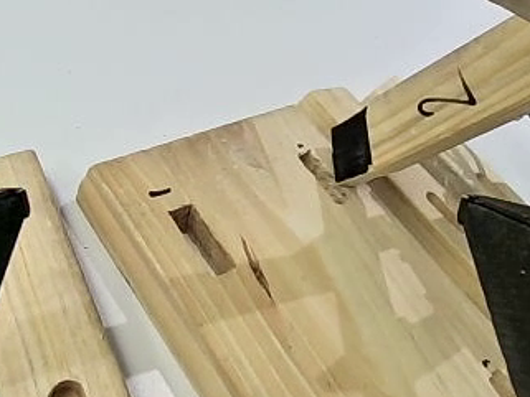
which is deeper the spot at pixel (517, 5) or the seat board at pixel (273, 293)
The seat board at pixel (273, 293)
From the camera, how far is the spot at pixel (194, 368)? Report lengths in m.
Approx. 0.196 meters
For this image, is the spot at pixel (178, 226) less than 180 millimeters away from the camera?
No
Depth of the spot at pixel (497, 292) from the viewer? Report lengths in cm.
Approx. 8.6 centimeters
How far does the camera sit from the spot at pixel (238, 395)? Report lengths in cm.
Approx. 18.6 centimeters
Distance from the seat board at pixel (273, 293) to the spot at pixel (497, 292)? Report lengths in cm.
Approx. 13.5 centimeters
